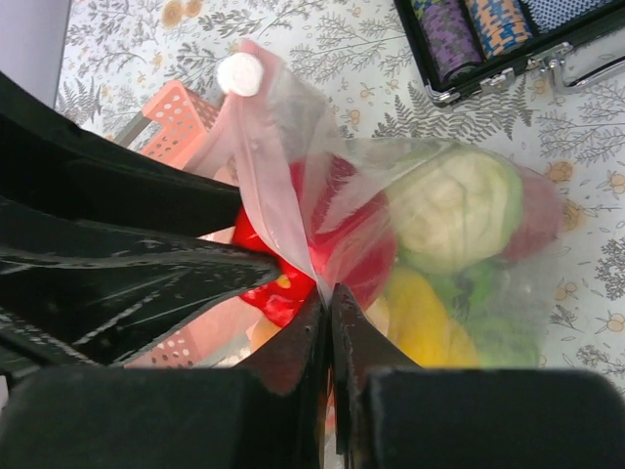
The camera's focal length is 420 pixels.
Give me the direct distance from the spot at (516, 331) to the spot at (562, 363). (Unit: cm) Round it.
Around 5 cm.
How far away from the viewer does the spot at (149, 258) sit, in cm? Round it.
Estimated at 14 cm.
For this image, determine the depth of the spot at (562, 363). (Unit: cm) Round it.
It's about 35 cm away.
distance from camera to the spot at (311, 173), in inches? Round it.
Roughly 7 in from the viewpoint.
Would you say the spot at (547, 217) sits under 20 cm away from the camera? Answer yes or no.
No
